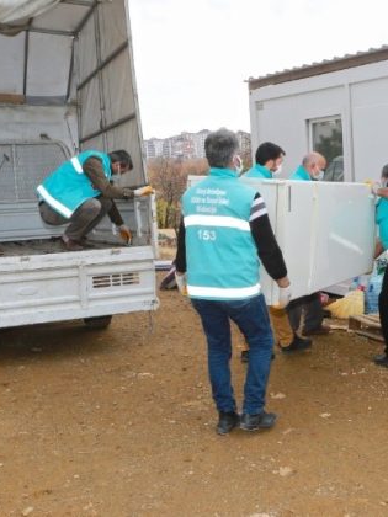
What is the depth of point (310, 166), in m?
6.211
